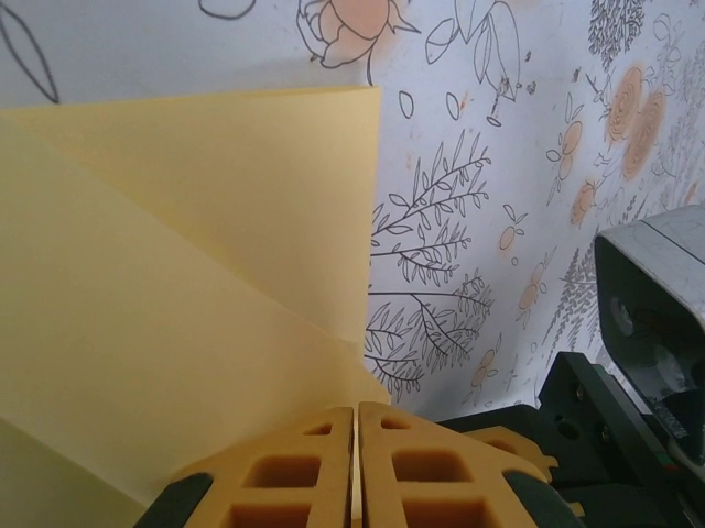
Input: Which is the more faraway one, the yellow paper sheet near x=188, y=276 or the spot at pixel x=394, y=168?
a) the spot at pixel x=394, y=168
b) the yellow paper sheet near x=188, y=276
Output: a
